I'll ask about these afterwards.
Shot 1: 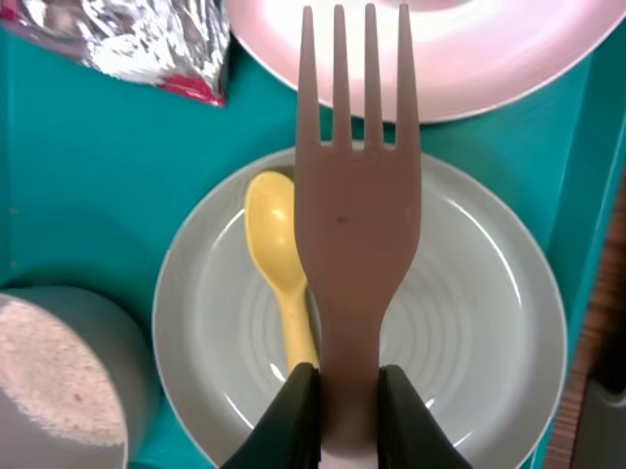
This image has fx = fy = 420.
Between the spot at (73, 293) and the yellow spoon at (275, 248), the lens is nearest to the yellow spoon at (275, 248).
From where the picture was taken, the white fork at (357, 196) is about 8.9 centimetres away.
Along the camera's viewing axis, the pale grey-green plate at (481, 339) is 19.4 centimetres out.
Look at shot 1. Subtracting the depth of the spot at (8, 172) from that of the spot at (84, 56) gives -4.6 centimetres.
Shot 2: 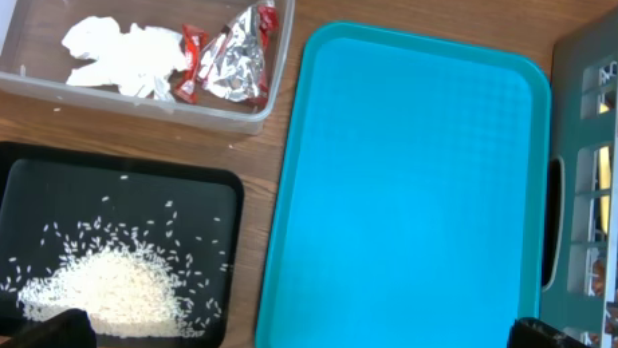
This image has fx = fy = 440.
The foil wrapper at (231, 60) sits 48.7 centimetres from the camera.
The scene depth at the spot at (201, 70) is 49.1 centimetres.
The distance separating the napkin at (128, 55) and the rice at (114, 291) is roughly 25.6 centimetres.
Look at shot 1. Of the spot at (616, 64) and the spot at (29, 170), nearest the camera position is the spot at (616, 64).
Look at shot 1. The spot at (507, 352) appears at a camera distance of 19.2 centimetres.
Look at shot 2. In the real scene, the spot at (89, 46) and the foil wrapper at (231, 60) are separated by 15.5 centimetres, point to point.
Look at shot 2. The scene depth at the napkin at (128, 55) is 47.7 centimetres.
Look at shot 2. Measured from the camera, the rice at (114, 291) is 45.4 centimetres away.
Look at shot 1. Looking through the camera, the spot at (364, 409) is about 8.7 centimetres away.
